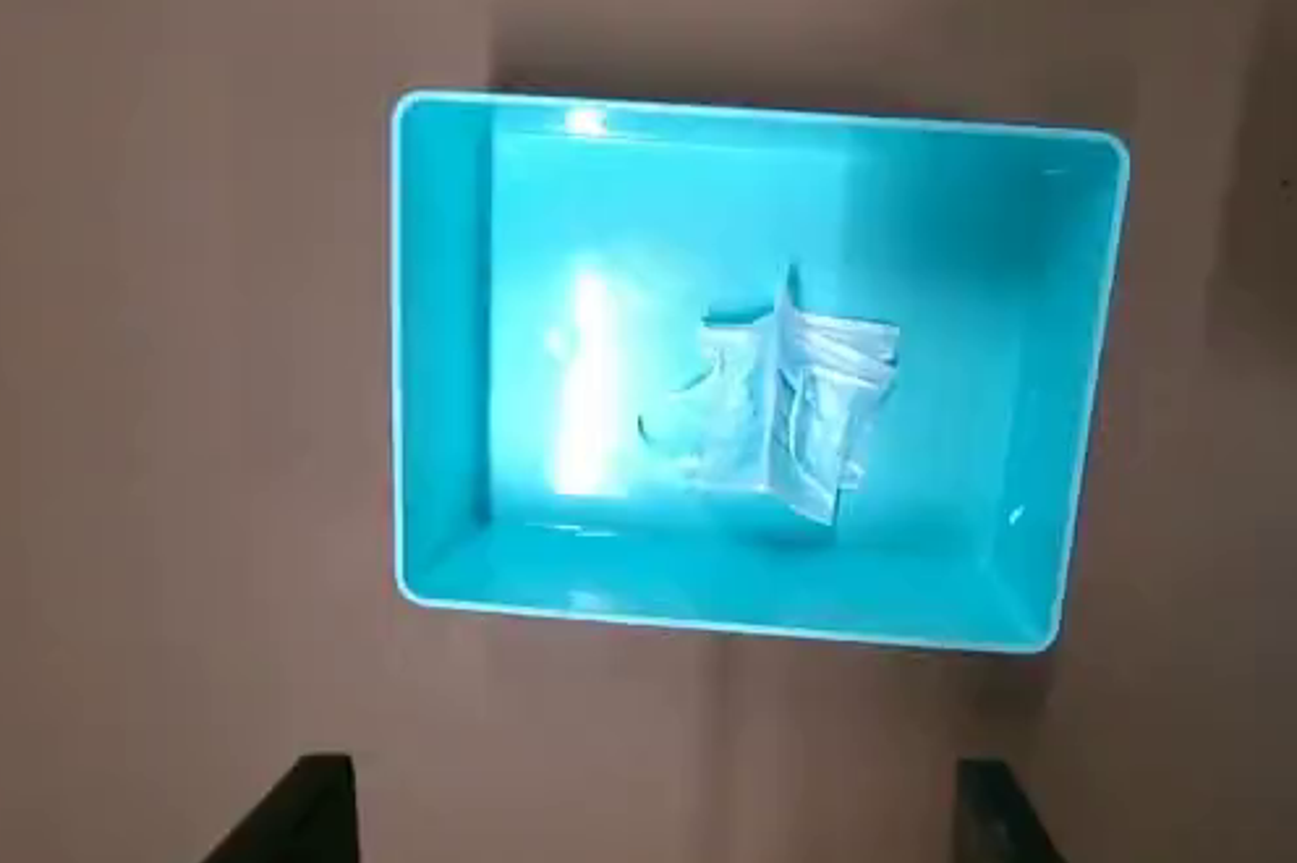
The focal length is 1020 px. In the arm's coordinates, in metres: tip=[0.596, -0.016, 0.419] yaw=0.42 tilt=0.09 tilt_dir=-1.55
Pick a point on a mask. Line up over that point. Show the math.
Mask: pixel (777, 406)
Spot straight below the gripper: (738, 381)
Gap right in the image ≈ 0.022 m
Gap up in the image ≈ -0.014 m
Image right, in the arm's axes = (cos(yaw), sin(yaw)) = (cos(0.42), sin(0.42)) = (0.913, 0.408)
Image up, in the arm's axes = (-sin(yaw), cos(yaw)) = (-0.408, 0.913)
Move = gap right · image right + gap up · image up = 0.022 · (0.913, 0.408) + (-0.014) · (-0.408, 0.913) = (0.026, -0.004) m
New position = tip + move = (0.596, -0.016) + (0.026, -0.004) = (0.622, -0.020) m
Length of the move = √(0.026² + (-0.004)²) = 0.026 m
Already lined up (within 0.02 m)? 0.026 ≥ 0.02, so no
